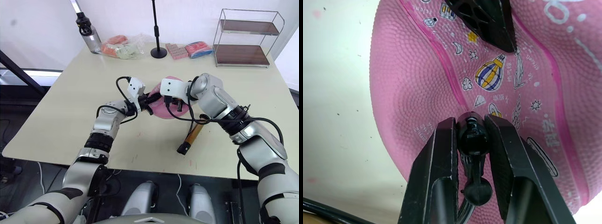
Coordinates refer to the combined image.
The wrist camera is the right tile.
* **nearest pick (the spot at pixel x=537, y=146, the spot at pixel x=432, y=177):** The spot at pixel x=432, y=177.
* **the spot at pixel x=407, y=139 observed depth:** 4.3 inches.
* **the spot at pixel x=505, y=64 or the spot at pixel x=526, y=15 nearer camera:** The spot at pixel x=526, y=15.
* **the spot at pixel x=344, y=183 z-depth:** 6.8 inches.
* **the spot at pixel x=537, y=146 → the spot at pixel x=526, y=15 length:** 2.6 inches.
* **the spot at pixel x=452, y=29 observed depth:** 4.5 inches.
